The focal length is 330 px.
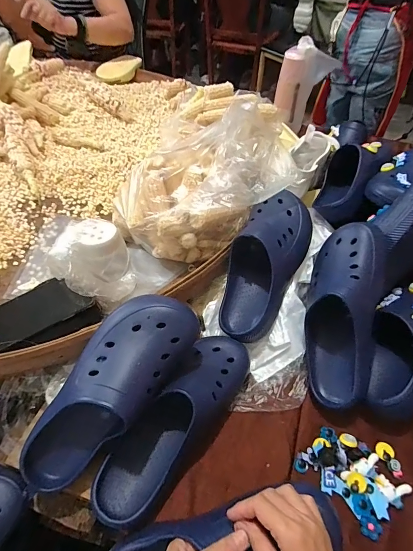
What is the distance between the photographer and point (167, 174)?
2.016 ft

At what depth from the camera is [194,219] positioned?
0.562 metres

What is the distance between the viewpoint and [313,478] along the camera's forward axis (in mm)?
462

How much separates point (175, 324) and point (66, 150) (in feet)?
2.270

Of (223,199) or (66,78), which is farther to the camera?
(66,78)

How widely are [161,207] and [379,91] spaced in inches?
45.00

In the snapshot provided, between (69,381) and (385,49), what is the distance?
4.680 feet

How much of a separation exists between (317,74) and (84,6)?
0.976 m

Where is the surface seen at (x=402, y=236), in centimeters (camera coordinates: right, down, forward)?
(31.2, -6.3, 52.8)

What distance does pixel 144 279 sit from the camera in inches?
25.48

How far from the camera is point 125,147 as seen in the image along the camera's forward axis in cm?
88.8

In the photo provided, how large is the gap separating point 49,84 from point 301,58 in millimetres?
801

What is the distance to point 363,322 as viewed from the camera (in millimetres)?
490

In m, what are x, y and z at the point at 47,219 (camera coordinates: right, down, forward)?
(-0.361, -0.128, 0.750)

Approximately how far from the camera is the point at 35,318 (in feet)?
1.895

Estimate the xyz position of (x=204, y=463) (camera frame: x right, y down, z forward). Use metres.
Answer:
(-0.003, 0.267, 0.471)

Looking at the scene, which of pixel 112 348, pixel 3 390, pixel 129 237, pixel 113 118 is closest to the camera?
pixel 112 348

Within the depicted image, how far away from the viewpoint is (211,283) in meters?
0.629

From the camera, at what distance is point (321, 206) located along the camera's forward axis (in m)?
0.690

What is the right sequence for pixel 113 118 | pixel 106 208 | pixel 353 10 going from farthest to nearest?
1. pixel 353 10
2. pixel 113 118
3. pixel 106 208

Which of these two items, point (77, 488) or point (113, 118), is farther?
point (113, 118)

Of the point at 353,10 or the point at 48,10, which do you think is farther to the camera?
the point at 353,10

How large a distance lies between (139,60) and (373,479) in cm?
149.3
